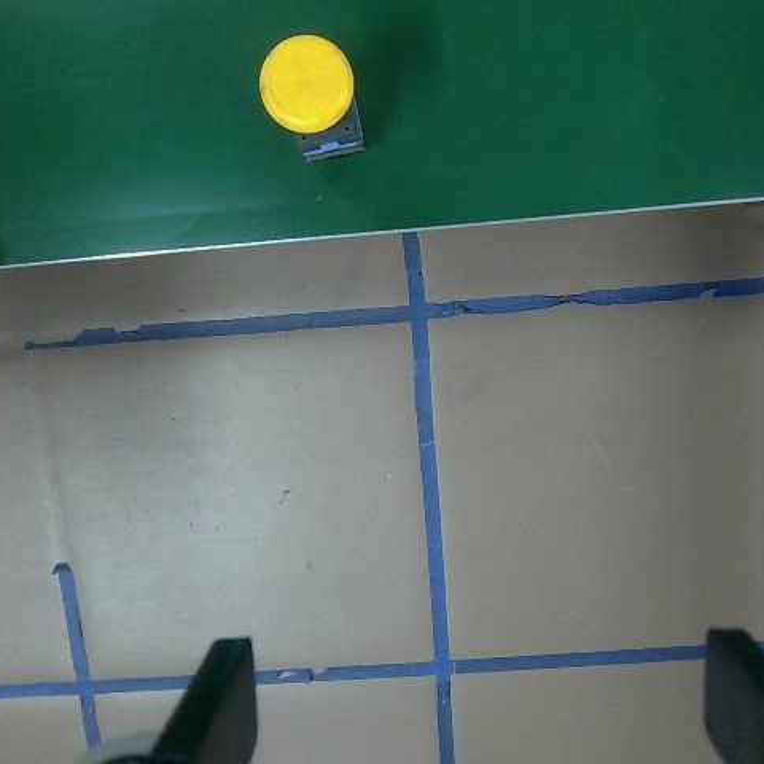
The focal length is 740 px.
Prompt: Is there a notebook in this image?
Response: No

Prompt: Where in the image do you see the yellow button, and how far from the camera (in centimetres)?
Response: 306,85, 33 cm

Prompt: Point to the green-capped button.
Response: I don't see any green-capped button in this image.

